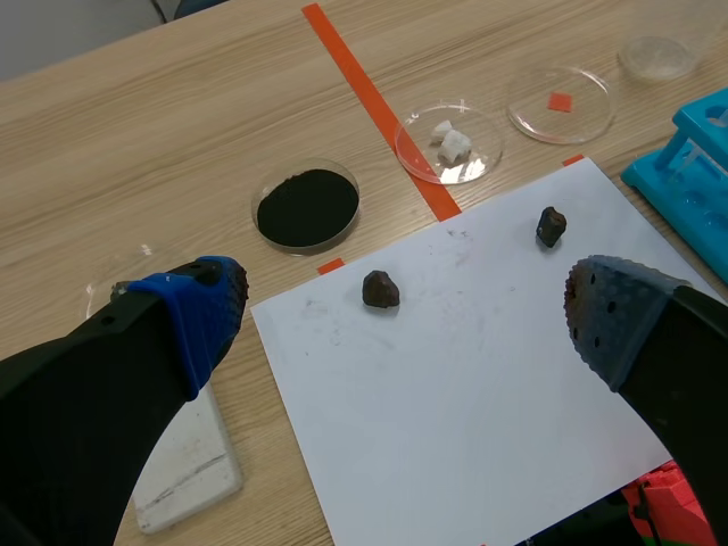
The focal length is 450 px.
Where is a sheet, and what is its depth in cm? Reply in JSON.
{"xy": [478, 399], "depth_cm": 29.0}
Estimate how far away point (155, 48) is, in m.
0.495
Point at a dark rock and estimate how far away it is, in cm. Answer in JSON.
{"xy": [380, 289], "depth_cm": 31.3}
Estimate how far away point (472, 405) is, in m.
0.288
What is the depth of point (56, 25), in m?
0.890
